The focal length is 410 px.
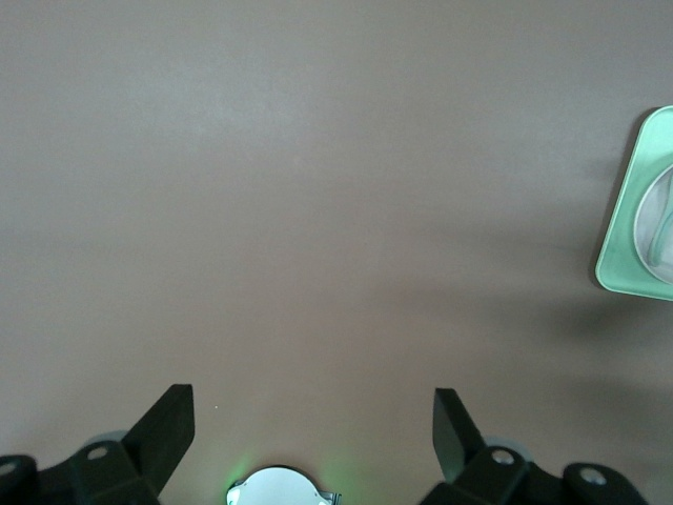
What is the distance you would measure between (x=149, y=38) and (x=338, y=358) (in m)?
0.55

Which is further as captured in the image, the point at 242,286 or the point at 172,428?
the point at 242,286

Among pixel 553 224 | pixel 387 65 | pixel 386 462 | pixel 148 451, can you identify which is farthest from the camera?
pixel 386 462

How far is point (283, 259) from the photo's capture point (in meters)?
0.63

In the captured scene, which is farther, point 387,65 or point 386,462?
point 386,462

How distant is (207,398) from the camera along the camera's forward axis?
27.09 inches

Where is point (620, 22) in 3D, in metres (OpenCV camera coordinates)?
(0.370, -0.309, 0.533)

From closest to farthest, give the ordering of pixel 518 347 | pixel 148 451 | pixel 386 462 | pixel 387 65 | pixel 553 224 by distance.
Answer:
pixel 148 451, pixel 387 65, pixel 553 224, pixel 518 347, pixel 386 462

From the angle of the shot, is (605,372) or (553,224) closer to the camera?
(553,224)

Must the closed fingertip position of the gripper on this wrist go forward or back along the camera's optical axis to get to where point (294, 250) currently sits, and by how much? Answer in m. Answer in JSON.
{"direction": "forward", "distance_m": 0.459}

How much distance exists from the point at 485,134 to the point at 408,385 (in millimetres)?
405

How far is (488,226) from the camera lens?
0.60 meters

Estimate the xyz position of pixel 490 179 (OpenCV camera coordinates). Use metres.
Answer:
(0.217, -0.112, 0.586)

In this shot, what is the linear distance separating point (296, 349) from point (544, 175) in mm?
459

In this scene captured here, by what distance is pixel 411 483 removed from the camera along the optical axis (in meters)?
0.71

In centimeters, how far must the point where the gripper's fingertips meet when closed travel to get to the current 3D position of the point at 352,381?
52.4

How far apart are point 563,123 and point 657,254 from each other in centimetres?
23.7

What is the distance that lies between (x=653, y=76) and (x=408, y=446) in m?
0.66

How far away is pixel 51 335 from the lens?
67.5 cm

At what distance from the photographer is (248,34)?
557 mm

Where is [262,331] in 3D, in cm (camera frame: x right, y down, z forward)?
(-12.5, 12.0, 65.6)

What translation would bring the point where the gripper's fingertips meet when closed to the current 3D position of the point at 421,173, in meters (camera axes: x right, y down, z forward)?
(0.128, -0.183, 0.424)

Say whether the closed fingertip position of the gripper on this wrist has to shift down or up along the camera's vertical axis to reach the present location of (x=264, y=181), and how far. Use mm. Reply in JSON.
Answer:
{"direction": "up", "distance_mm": 174}

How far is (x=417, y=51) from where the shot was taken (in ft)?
1.81

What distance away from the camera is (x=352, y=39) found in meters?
0.55

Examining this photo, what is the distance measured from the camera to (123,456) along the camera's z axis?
0.10m

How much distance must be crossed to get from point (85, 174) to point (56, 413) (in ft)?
1.41
